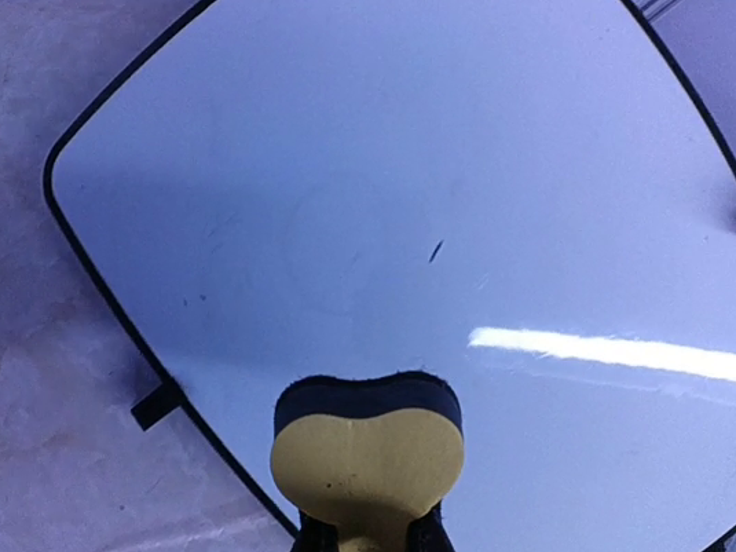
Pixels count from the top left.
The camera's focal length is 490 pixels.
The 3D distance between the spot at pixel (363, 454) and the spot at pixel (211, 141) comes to 17.9 cm.
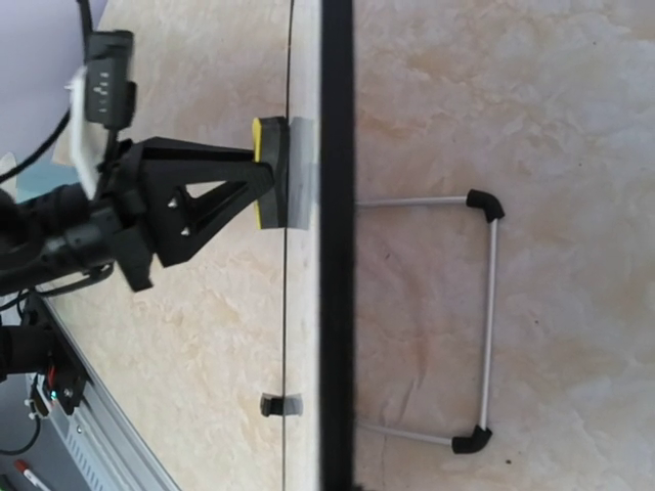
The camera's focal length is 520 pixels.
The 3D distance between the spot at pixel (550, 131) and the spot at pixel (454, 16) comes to 10.8 cm.
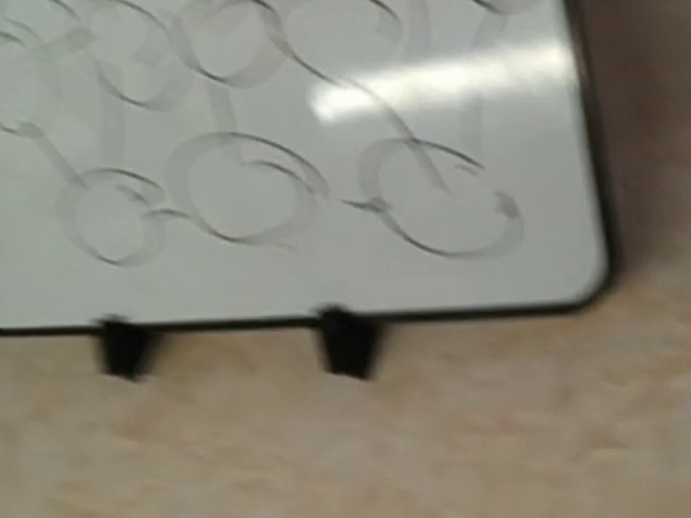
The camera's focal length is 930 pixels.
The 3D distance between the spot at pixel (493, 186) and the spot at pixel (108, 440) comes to 27.8 cm.
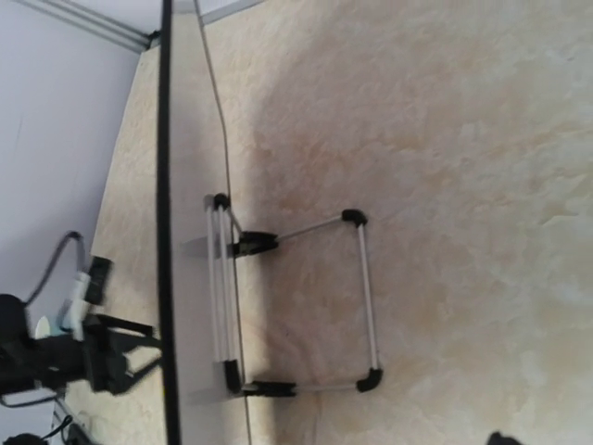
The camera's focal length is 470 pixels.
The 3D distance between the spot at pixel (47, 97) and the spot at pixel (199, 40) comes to 61.4 cm.
